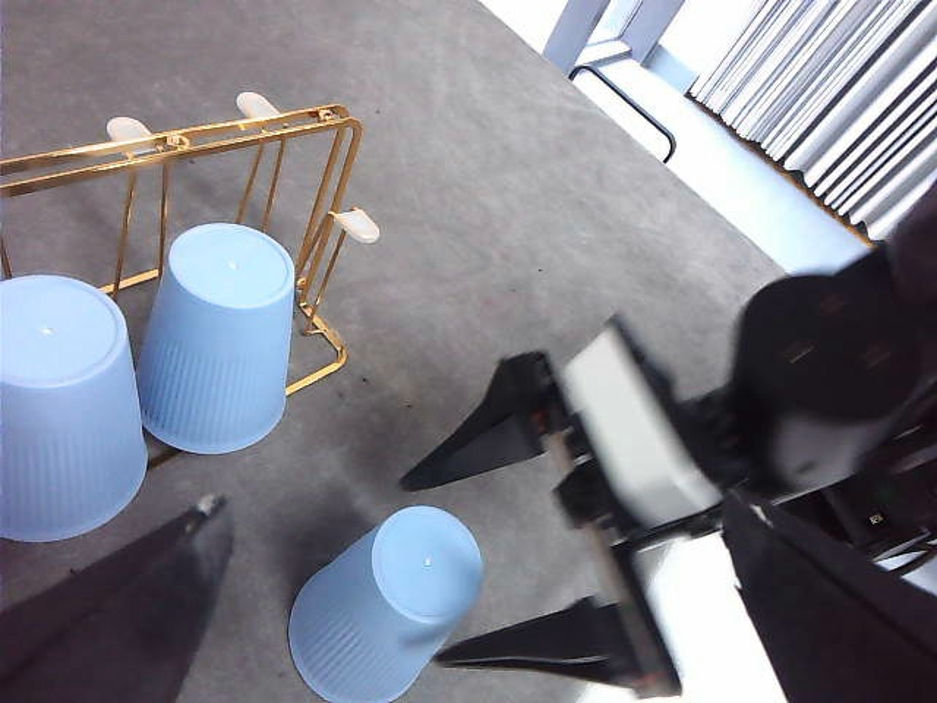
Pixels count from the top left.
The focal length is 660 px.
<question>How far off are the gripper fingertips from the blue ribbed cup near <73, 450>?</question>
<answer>22.6 centimetres</answer>
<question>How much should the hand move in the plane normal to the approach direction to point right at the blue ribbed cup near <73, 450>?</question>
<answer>16.8 centimetres left and 6.3 centimetres down</answer>
